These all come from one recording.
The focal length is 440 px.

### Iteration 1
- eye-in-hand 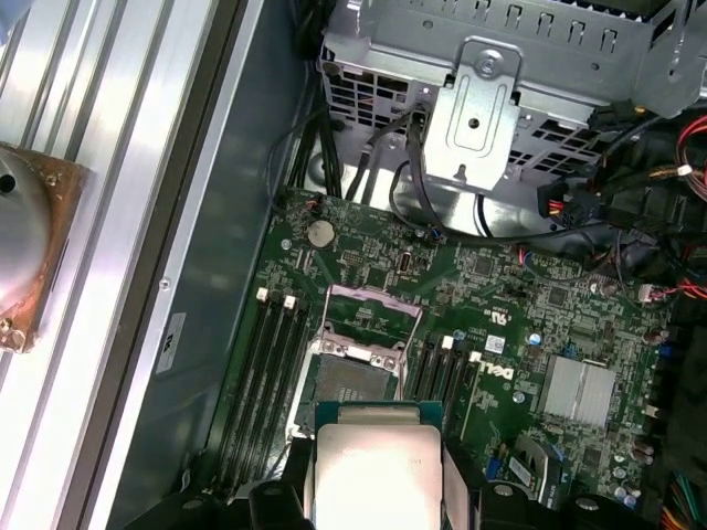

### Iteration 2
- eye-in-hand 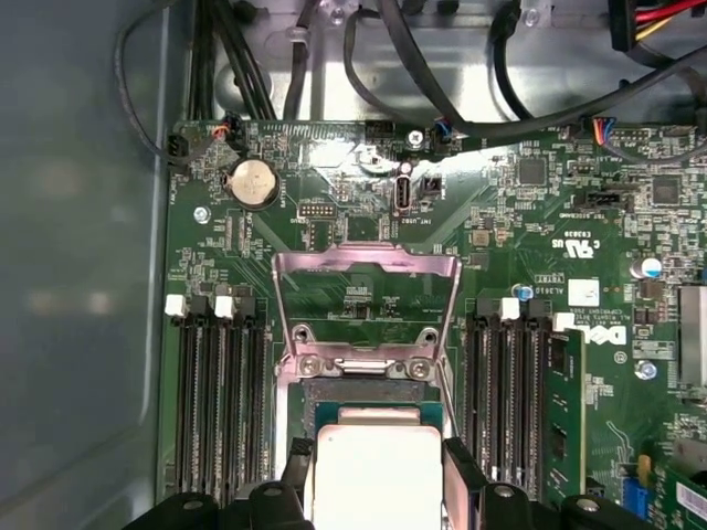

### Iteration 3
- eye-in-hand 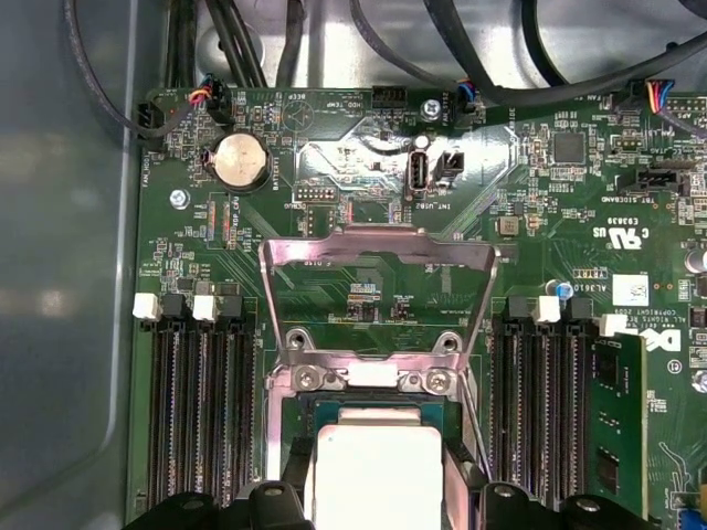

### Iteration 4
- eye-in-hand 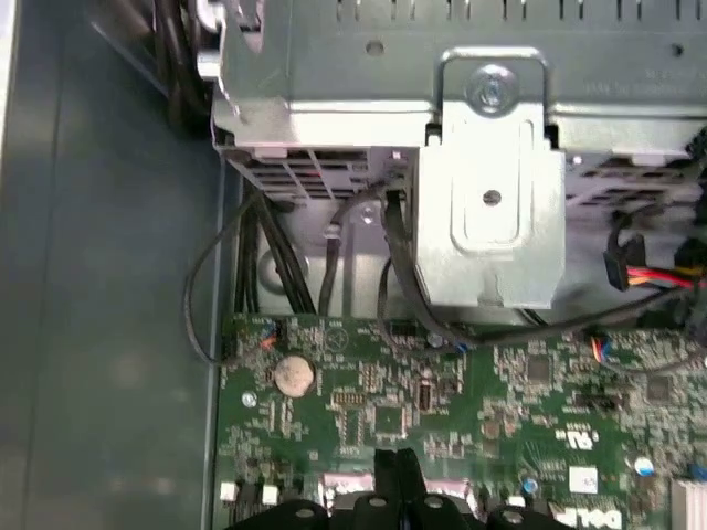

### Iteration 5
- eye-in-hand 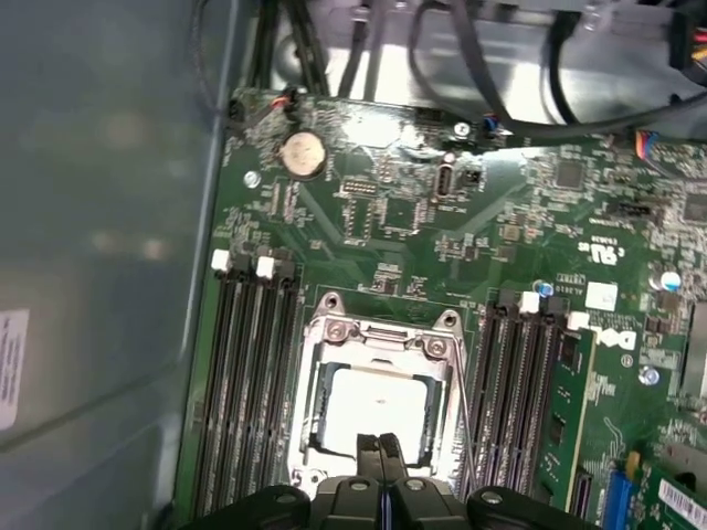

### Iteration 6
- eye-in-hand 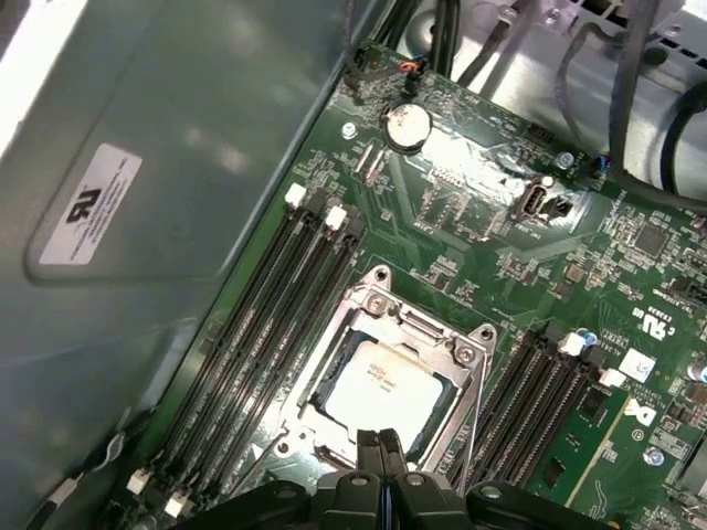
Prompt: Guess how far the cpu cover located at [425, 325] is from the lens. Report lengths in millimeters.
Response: around 197 mm

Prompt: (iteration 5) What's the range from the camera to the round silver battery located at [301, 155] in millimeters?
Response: around 201 mm

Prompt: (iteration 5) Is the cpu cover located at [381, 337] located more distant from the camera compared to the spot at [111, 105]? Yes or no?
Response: yes

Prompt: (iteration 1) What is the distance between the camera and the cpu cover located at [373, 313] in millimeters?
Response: around 324 mm

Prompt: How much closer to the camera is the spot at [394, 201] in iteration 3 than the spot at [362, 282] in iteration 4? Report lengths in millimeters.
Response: 77 mm

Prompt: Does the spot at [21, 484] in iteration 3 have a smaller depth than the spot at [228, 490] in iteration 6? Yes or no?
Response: yes

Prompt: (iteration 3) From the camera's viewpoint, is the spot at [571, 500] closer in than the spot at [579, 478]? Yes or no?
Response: yes

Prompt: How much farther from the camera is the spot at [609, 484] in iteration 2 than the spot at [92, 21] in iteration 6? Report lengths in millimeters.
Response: 110 mm

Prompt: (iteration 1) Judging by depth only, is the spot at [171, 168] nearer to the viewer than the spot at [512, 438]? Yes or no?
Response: yes

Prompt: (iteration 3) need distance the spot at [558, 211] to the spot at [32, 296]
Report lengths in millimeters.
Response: around 172 mm

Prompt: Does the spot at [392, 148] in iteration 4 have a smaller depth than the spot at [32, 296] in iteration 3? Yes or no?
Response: no

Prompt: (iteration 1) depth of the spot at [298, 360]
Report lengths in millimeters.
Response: around 322 mm

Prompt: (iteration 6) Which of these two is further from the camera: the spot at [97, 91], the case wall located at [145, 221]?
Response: the case wall located at [145, 221]

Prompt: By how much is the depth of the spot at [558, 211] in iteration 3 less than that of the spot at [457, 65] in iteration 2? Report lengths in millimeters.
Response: 48 mm

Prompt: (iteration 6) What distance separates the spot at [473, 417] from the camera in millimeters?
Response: around 200 mm

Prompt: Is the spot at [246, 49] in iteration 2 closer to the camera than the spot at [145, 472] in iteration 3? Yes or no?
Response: no

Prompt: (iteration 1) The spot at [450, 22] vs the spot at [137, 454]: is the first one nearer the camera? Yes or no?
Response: no

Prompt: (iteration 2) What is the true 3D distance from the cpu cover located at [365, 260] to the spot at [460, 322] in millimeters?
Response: around 49 mm

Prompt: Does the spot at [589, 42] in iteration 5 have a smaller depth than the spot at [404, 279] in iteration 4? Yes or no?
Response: no

